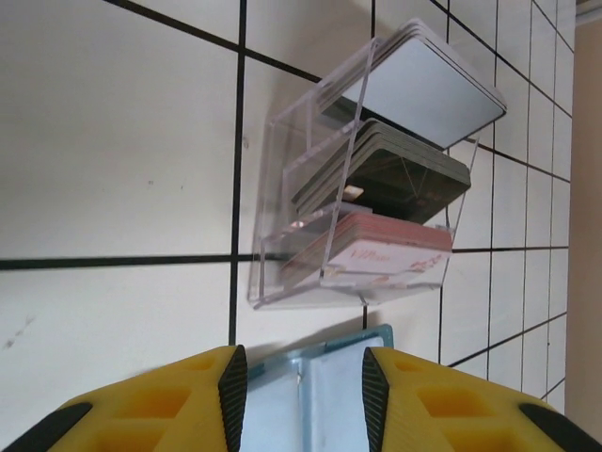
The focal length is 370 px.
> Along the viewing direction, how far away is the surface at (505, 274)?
around 40.2 centimeters
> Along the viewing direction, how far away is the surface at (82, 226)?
around 13.6 centimeters
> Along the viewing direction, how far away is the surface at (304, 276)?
around 16.8 centimeters
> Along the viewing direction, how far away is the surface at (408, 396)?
around 6.5 centimeters
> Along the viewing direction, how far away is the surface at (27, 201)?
around 12.5 centimeters
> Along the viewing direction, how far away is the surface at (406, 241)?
around 17.9 centimeters
